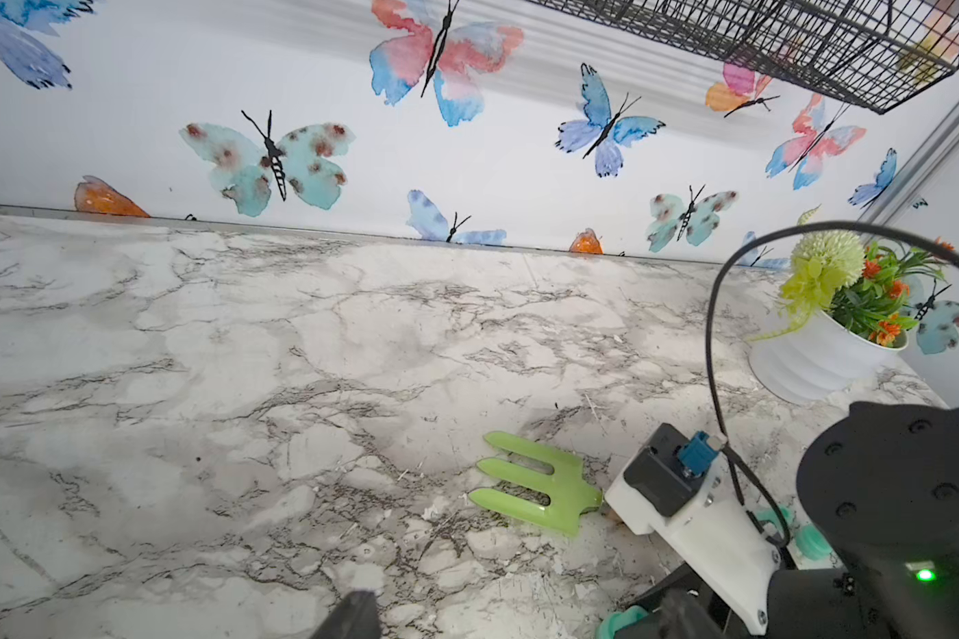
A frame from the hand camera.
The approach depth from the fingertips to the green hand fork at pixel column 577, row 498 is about 22.0 cm.
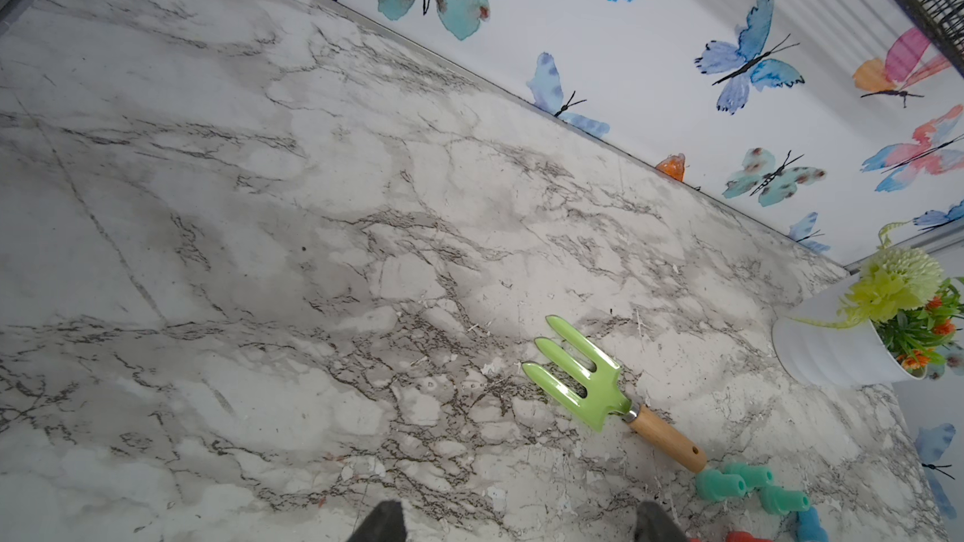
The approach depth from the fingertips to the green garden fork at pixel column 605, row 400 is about 21.0 cm.
